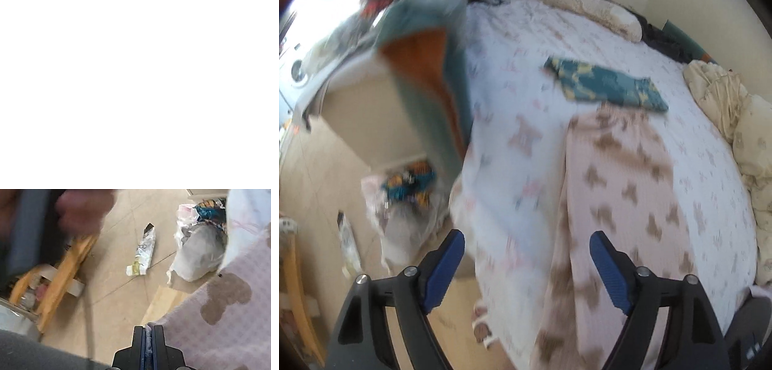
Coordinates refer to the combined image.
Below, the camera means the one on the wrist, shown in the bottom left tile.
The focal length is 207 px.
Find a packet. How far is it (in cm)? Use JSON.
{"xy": [143, 251], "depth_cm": 107.3}
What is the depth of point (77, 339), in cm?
119.9
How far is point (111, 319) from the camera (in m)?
1.073
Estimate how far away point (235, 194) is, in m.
0.278
